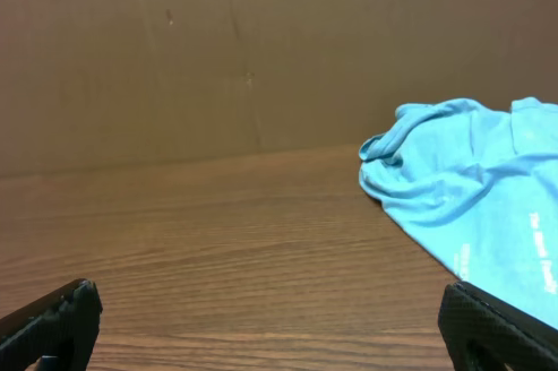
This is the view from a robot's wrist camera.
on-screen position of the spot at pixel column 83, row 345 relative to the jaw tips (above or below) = below
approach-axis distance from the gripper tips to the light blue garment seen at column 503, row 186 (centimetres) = 25.7
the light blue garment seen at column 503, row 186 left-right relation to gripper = right
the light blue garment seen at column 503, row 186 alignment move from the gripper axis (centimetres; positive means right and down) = (23.5, 10.1)
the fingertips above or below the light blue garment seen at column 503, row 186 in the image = below
